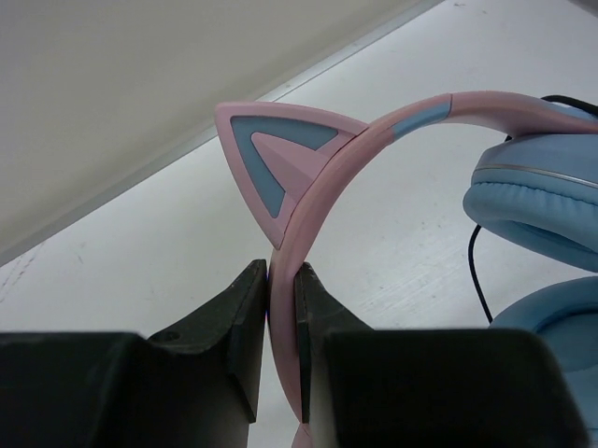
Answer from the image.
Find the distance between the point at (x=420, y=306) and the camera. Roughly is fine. 0.41m
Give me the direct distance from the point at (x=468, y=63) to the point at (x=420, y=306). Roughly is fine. 0.36m
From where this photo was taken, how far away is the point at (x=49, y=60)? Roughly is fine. 0.40m
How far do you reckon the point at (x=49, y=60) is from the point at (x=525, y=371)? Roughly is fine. 0.51m
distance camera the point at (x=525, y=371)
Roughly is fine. 0.03m
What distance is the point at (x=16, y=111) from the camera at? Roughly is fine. 0.42m
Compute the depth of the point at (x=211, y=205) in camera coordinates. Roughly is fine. 0.51m
